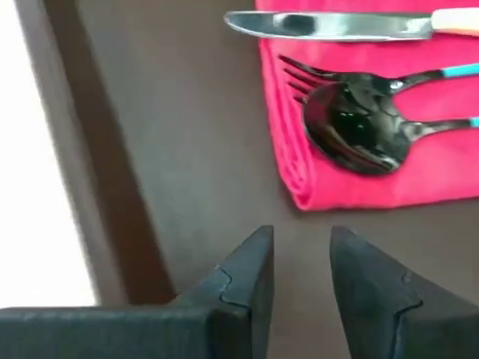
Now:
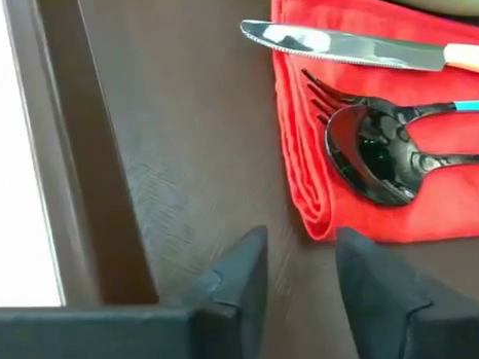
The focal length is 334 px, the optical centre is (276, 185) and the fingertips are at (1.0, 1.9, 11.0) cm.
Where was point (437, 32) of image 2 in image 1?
out of view
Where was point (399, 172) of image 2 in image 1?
[382, 142]
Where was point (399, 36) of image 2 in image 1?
[384, 8]
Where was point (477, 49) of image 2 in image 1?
[469, 12]
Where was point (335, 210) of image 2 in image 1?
[316, 183]
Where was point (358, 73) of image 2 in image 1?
[344, 50]
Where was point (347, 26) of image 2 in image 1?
[330, 4]
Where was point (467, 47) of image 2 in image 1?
[457, 11]
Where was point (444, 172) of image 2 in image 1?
[433, 138]
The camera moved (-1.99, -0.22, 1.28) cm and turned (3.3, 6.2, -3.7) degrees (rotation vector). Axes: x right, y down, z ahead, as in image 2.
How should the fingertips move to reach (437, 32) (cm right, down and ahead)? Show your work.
Same point in image 1: out of view, so can't triangulate
Depth ~ 17.4 cm
Right of the camera ~ 8.5 cm
Down from the camera ~ -8.1 cm
Offset = (right, down, depth) - fingertips = (8.5, -8.1, 17.4) - (1.0, 1.9, 11.0) = (7.5, -10.0, 6.4) cm
Would the fingertips close on that exact spot? no
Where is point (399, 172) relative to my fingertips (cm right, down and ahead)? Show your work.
Same point in image 1: (382, 142)
Lens distortion: small
With the camera's turn undone = (382, 142) rotated by (-3.3, -6.2, 3.7) degrees = (345, 168)
Disparity in x = 345 - 399 = -54 px
Pixels from centre = 345 - 276 = 69 px
Depth = (focal length * move right - pixels from centre * move ahead) / disparity = (334 * (-1.99) - 69 * 1.28) / (-54) = (-664.66 - 88.32) / (-54) = -752.98 / (-54) = 13.9 cm
Right of the camera = (x - centre x) * depth / focal length = (399 - 276) * 13.9 / 334 = 5.1 cm
Down from the camera = (y - centre y) * depth / focal length = (172 - 185) * 13.9 / 334 = -0.5 cm
Offset = (right, down, depth) - fingertips = (5.1, -0.5, 13.9) - (1.0, 1.9, 11.0) = (4.1, -2.4, 2.9) cm
Would the fingertips close on that exact spot? no
